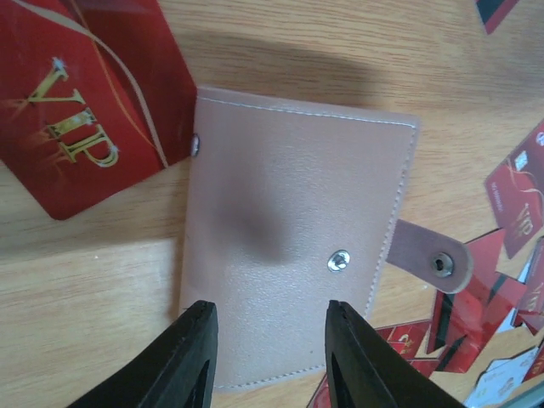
The card holder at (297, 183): does the gripper go up or down in its camera picture to point straight at it? Answer in a sentence.
Answer:
It has to go up to point at the card holder.
How far does the card holder lie from the point of view of this shot? Answer in inches. Roughly is fine. Tell me briefly.
Answer:
Depth: 4 inches.
